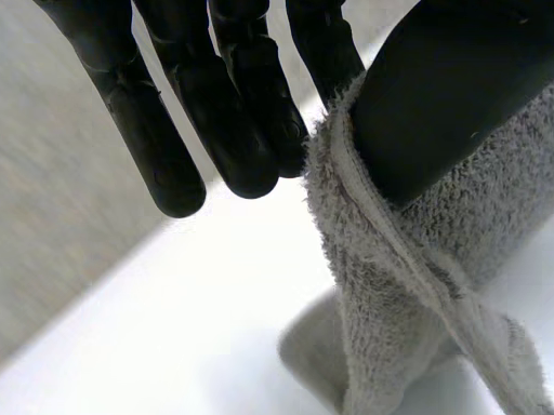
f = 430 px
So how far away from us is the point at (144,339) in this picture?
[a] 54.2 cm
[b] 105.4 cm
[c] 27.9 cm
[a]
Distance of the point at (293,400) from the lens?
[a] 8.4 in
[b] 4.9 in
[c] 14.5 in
[c]
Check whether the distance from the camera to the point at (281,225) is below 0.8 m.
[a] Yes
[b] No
[a]
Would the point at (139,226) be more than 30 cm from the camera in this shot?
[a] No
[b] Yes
[b]
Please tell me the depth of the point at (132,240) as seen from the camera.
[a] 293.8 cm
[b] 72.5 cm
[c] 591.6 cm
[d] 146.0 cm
[b]
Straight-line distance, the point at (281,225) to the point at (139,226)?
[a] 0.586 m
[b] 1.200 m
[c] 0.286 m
[c]
